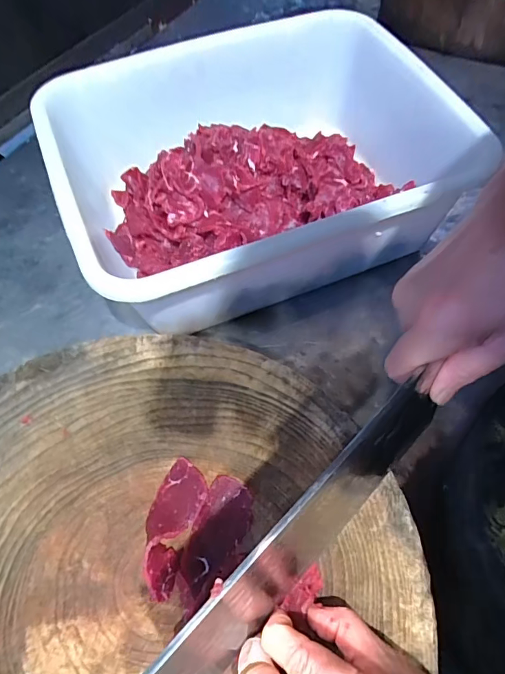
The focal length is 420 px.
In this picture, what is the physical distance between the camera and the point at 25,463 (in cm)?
31.9

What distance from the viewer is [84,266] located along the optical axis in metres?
0.392

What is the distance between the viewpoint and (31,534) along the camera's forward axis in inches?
11.34

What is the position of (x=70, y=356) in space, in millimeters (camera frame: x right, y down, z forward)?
(-157, 19, 373)

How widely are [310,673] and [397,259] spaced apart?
1.540 feet

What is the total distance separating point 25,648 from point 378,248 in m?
0.479

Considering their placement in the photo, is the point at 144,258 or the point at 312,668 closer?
the point at 312,668

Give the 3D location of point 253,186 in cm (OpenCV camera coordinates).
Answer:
(0.3, -16.2, 48.8)

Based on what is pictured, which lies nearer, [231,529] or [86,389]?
[231,529]

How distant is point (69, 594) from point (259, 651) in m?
0.139

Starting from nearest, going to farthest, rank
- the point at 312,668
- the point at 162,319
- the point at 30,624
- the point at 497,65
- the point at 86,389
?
the point at 312,668 < the point at 30,624 < the point at 86,389 < the point at 162,319 < the point at 497,65

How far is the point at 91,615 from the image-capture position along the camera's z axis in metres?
0.255

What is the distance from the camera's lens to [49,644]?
0.807 ft

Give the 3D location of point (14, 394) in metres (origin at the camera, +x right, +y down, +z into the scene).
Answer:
(-0.195, 0.049, 0.353)

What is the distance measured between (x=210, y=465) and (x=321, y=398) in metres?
0.105

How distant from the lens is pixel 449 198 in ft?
1.466

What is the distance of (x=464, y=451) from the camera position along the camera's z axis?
27.6 cm

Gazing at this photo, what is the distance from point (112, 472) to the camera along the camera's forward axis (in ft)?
1.022

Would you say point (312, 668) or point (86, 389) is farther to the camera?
point (86, 389)

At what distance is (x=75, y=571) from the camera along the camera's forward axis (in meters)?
0.272

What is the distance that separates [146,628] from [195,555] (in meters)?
0.051

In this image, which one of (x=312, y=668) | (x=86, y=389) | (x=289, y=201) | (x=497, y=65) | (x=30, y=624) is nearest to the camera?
(x=312, y=668)

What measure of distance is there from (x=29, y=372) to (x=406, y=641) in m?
0.349
